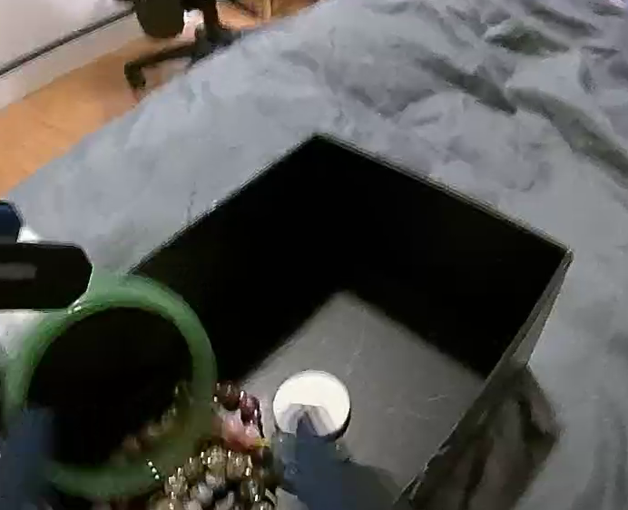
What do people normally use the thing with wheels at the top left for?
Sitting on, as a rolling chair
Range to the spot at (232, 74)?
Approximately 329 mm
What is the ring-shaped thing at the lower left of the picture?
A green bangle
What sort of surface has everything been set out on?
It is all on a rumpled grey fabric cover, like a bedspread.
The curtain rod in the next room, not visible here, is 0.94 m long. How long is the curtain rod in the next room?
The curtain rod in the next room is 0.94 m long.
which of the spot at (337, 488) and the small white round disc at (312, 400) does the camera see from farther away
The small white round disc at (312, 400)
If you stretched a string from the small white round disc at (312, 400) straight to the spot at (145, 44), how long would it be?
Approximately 2152 mm
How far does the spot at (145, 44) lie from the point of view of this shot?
Approximately 2060 mm
